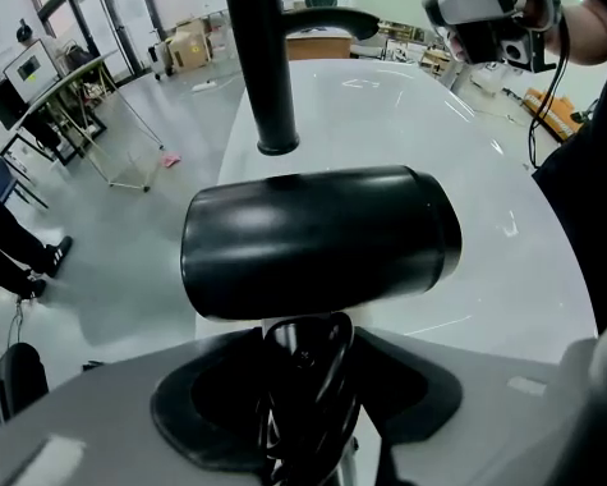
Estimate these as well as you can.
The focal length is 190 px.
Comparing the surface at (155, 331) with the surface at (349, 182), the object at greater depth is the surface at (155, 331).
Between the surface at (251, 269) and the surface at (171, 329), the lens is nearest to the surface at (251, 269).
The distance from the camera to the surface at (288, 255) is eighty-eight millimetres.
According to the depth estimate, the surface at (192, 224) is ninety-two millimetres from the camera.
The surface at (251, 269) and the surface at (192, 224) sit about forty millimetres from each other.
